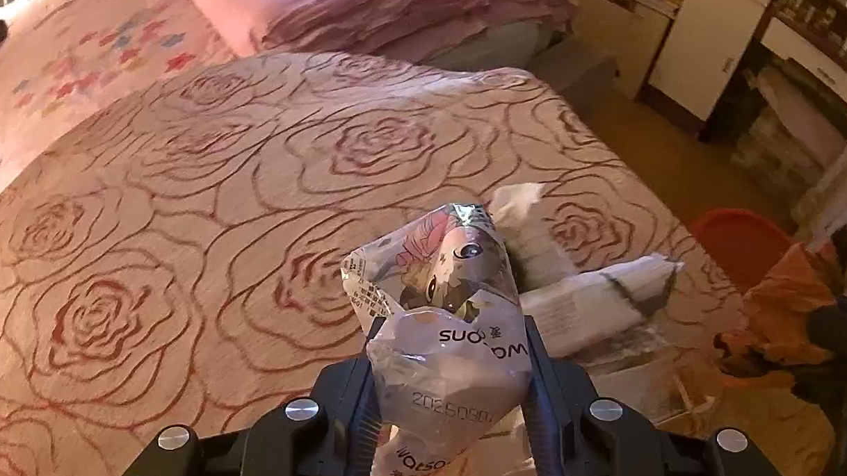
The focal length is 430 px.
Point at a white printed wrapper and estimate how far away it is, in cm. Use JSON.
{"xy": [448, 354], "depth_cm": 9.1}
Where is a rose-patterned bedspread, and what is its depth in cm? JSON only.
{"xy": [150, 279], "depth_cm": 20.4}
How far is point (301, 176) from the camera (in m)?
0.272
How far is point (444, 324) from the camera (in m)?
0.096
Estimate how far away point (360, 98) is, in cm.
34.4
